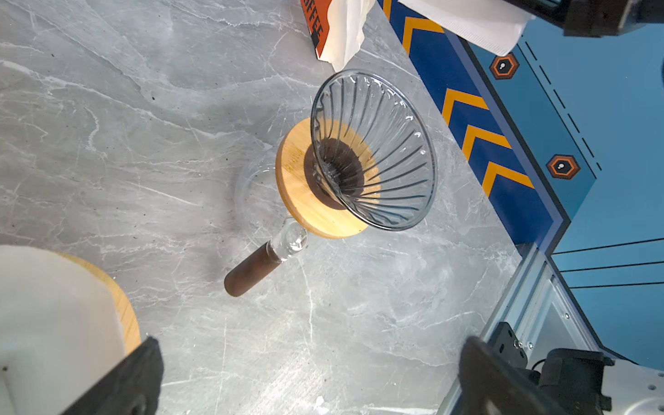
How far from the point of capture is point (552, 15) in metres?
0.219

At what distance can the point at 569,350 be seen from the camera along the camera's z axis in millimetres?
395

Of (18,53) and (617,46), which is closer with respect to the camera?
(18,53)

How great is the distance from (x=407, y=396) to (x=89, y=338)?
0.367m

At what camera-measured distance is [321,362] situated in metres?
0.343

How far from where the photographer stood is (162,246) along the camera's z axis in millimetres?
281

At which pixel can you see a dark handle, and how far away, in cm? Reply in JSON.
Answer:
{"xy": [252, 275], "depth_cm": 25.7}

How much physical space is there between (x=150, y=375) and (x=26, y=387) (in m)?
0.118

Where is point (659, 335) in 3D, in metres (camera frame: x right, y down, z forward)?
(0.568, 0.204, 0.593)

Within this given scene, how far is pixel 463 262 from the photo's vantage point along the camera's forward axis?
0.519 m

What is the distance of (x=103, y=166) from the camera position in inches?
10.53

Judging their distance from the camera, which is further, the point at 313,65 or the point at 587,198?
the point at 587,198

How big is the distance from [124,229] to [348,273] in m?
0.245

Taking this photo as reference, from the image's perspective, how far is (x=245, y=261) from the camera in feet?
0.855

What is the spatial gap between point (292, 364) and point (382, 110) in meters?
0.249

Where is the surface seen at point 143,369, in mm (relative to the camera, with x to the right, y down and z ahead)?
(-50, 40, 82)

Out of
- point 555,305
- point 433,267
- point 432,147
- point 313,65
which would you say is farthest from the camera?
point 555,305

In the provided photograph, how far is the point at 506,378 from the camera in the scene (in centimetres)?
8.2
